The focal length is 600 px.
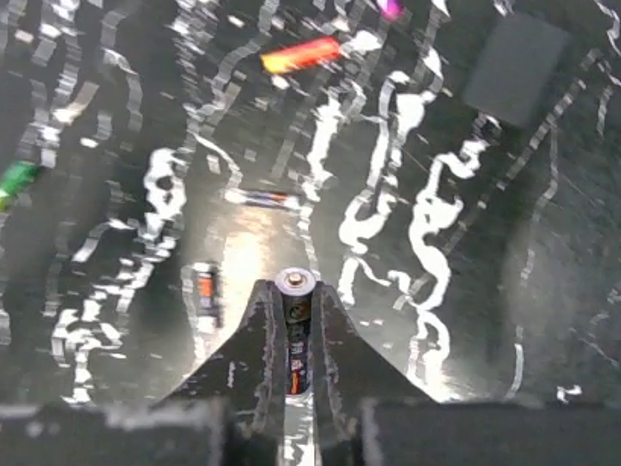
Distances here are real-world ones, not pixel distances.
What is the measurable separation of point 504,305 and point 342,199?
0.109 metres

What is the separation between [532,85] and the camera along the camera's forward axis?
1.042 feet

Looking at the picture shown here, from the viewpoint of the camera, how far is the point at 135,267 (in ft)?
1.267

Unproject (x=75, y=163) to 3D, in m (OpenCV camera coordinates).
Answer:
(-0.157, -0.047, 0.396)

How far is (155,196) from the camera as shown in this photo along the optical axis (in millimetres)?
382

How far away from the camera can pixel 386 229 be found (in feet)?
1.130

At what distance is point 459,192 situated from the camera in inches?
13.13

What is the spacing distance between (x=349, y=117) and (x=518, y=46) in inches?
3.94

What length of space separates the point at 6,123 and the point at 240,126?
0.569ft

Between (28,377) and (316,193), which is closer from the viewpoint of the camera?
(316,193)

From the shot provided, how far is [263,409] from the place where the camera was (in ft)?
0.267

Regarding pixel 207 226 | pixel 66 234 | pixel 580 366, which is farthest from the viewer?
pixel 66 234

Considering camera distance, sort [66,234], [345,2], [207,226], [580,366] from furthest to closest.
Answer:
[66,234], [207,226], [345,2], [580,366]

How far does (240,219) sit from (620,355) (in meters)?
0.227

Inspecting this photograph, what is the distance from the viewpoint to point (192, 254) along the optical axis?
1.233 ft

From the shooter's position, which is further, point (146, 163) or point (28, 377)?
point (28, 377)

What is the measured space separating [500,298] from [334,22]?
7.32 inches

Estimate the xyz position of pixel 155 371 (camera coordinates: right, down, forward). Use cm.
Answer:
(-10.0, 8.9, 38.4)

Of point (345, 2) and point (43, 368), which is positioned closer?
point (345, 2)

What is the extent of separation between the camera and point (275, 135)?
0.360 metres

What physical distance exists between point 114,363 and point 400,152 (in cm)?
22.9

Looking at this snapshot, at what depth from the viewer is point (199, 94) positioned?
372 mm

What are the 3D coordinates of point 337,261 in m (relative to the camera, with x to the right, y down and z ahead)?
(0.016, 0.017, 0.352)
